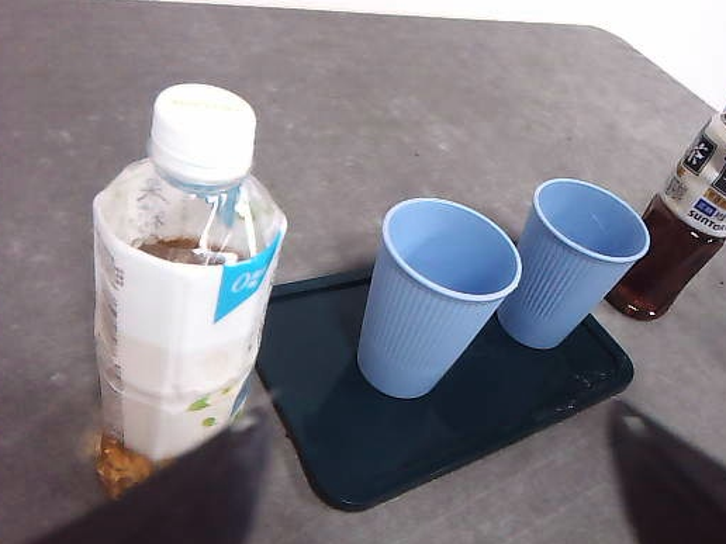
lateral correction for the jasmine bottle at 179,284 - 0.09 metres left.
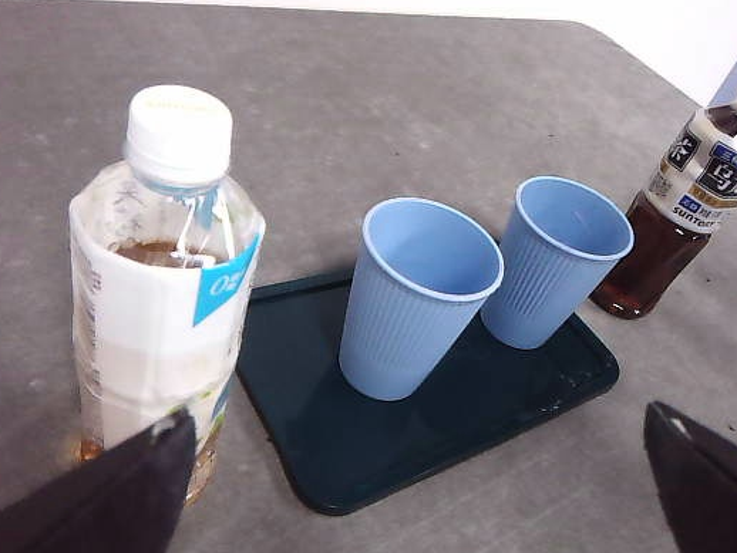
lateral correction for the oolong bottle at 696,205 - 0.19 metres right.
